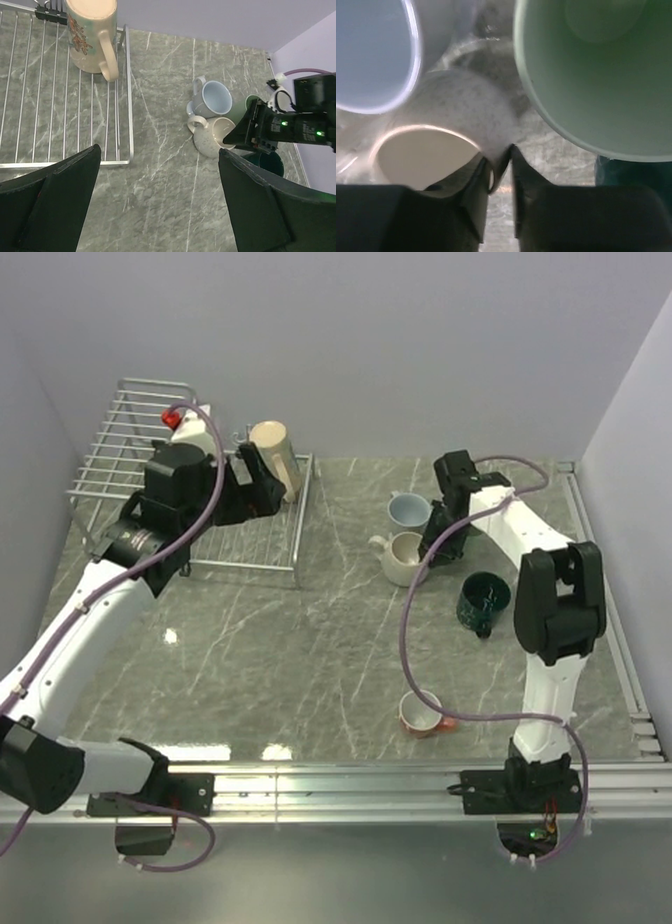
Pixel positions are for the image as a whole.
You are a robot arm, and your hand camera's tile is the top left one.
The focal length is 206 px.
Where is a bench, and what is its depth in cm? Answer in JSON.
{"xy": [168, 205], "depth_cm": 46.2}
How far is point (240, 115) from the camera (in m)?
0.520
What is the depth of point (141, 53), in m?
0.545
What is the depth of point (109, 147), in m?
0.444
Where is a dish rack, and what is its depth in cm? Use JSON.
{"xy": [130, 116], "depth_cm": 46.0}
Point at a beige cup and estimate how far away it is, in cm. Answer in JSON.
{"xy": [90, 31], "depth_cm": 32.1}
